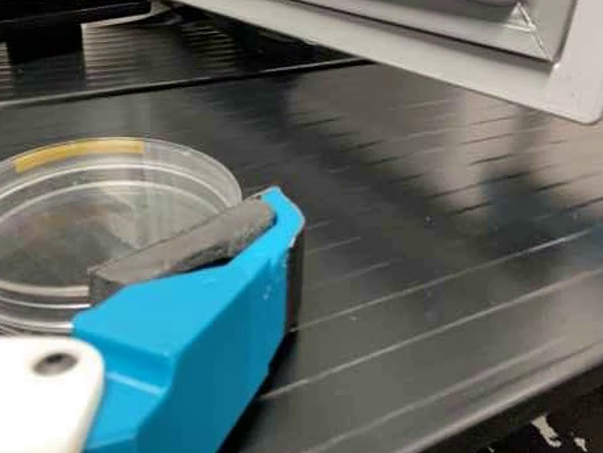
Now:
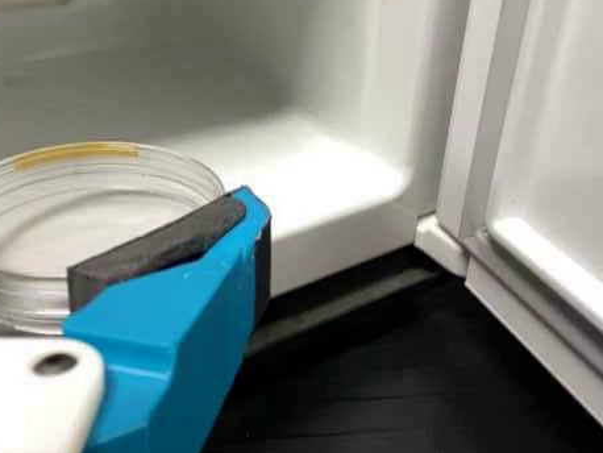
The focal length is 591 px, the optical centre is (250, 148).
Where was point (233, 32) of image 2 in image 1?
out of view
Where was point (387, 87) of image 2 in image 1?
out of view
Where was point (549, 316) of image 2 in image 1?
out of view
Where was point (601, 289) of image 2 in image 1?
out of view
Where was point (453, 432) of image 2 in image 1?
[148, 63]
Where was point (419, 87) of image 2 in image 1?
out of view
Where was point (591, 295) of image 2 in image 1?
out of view
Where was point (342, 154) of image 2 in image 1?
out of view
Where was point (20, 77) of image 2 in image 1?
out of view
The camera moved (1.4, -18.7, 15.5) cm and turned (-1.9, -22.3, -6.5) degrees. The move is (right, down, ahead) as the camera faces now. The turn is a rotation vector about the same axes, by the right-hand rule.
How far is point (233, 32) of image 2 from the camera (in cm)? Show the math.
Match in image 1: out of view, so can't triangulate
Depth by eye ≈ 39.7 cm
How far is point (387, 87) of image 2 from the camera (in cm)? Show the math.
Match in image 1: out of view, so can't triangulate
Depth by eye ≈ 26.6 cm
